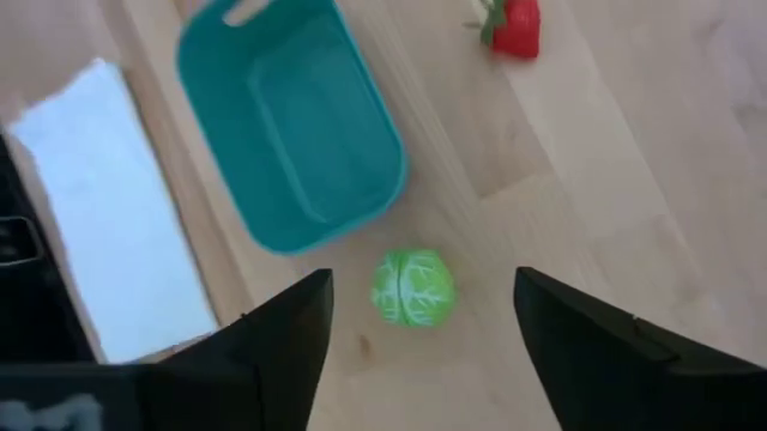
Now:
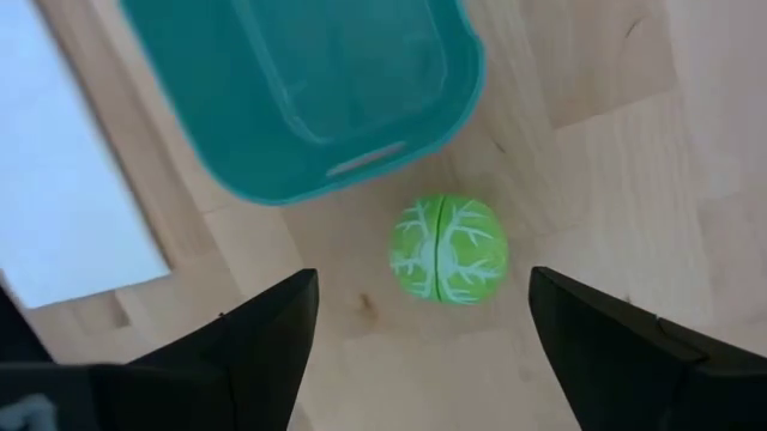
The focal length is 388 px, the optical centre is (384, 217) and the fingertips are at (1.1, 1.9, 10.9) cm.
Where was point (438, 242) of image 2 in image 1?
[400, 277]
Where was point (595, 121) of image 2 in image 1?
[503, 192]
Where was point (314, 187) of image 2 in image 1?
[315, 241]
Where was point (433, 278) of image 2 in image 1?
[398, 304]
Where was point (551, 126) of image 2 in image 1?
[477, 198]
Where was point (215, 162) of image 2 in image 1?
[254, 226]
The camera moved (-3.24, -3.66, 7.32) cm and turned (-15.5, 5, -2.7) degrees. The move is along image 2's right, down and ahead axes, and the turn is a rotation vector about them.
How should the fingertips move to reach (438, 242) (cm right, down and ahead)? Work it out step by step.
Match in image 1: (400, 277)
Lens distortion: small
Without the rotation = (400, 277) rotated by (15.5, -5, 2.7) degrees = (366, 171)
Shift in x = 366 − 438 = -72 px
Pixels from centre = 366 − 384 = -18 px
Depth = (focal length × move right − pixels from centre × move ahead) ÷ shift = (388 × (-3.24) − (-18) × 7.32) ÷ (-72) = (-1257.12 − (-131.76)) ÷ (-72) = -1125.36 ÷ (-72) = 15.6 cm
Right of the camera = (x − centre x) × depth ÷ focal length = (438 − 384) × 15.6 ÷ 388 = 2.2 cm
Down from the camera = (y − centre y) × depth ÷ focal length = (242 − 217) × 15.6 ÷ 388 = 1.0 cm
Offset = (right, down, depth) − fingertips = (2.2, 1.0, 15.6) − (1.1, 1.9, 10.9) = (1.1, -0.9, 4.7) cm
If I closed now, would that point be between the fingertips? no
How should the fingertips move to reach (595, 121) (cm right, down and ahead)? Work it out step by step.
Match in image 1: (503, 192)
Lens distortion: small
Without the rotation = (503, 192) rotated by (15.5, -5, 2.7) degrees = (476, 89)
Shift in x = 476 − 595 = -119 px
Pixels from centre = 476 − 384 = 92 px
Depth = (focal length × move right − pixels from centre × move ahead) ÷ shift = (388 × (-3.24) − 92 × 7.32) ÷ (-119) = (-1257.12 − 673.44) ÷ (-119) = -1930.56 ÷ (-119) = 16.2 cm
Right of the camera = (x − centre x) × depth ÷ focal length = (595 − 384) × 16.2 ÷ 388 = 8.8 cm
Down from the camera = (y − centre y) × depth ÷ focal length = (121 − 217) × 16.2 ÷ 388 = -4.0 cm
Offset = (right, down, depth) − fingertips = (8.8, -4.0, 16.2) − (1.1, 1.9, 10.9) = (7.7, -5.9, 5.3) cm
If I closed now, would that point be between the fingertips? no
